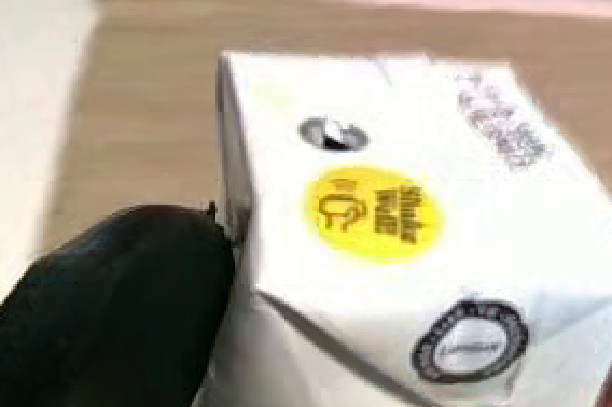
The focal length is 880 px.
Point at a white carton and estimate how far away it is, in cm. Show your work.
Pixel: (444, 281)
Edges: (216, 350), (600, 386)
Size in the image = sqrt((600 - 216)^2 + (386 - 350)^2) = 386 px
Physical size ≈ 4.2 cm
Distance from the camera = focal length * physical size / size in the image = 880 * 4.2 / 386 = 9.6 cm
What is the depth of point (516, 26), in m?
0.36
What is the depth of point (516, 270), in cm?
9.1
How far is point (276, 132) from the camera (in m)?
0.10
